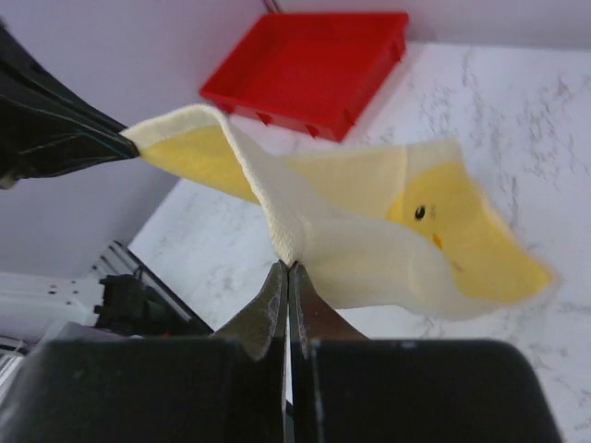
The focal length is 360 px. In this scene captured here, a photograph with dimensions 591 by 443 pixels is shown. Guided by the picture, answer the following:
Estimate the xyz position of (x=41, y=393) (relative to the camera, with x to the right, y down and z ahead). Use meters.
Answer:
(-0.022, 0.015, 0.031)

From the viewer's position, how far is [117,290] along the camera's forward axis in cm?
56.7

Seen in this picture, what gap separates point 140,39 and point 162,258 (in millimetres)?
475

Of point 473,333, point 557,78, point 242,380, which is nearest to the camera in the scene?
point 242,380

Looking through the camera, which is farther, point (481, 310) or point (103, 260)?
point (103, 260)

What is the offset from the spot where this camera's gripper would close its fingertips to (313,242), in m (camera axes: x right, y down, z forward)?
(0.010, -0.012, 0.006)

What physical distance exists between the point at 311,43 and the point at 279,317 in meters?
0.941

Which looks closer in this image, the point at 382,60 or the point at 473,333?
the point at 473,333

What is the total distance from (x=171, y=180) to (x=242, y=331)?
91.9 centimetres

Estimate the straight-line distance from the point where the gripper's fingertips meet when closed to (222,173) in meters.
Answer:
0.099

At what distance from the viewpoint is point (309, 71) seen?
852 mm

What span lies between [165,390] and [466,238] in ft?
1.672

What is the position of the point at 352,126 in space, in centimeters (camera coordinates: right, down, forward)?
(11.4, -18.7, 70.6)

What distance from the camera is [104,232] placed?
2.835 ft

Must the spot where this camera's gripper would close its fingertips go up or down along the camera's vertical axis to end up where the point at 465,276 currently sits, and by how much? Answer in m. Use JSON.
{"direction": "down", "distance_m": 0.048}

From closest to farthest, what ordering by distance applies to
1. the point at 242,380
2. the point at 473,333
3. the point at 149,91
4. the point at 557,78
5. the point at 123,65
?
the point at 242,380 → the point at 473,333 → the point at 557,78 → the point at 123,65 → the point at 149,91

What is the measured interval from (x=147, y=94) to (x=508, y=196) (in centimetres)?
75.7

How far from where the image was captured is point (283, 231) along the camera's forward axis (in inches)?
5.70

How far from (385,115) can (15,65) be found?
1.922 ft

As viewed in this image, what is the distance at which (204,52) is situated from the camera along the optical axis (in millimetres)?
879

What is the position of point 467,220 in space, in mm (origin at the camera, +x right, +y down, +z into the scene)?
(238, -3, 493)

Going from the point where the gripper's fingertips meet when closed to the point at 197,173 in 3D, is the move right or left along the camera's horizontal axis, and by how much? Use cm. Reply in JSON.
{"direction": "left", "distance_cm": 6.0}

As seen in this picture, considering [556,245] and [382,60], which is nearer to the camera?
[556,245]

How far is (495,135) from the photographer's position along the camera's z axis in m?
0.565

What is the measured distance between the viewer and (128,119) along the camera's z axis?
0.811 m

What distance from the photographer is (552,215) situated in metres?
0.471

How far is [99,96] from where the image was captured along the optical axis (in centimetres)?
75.3
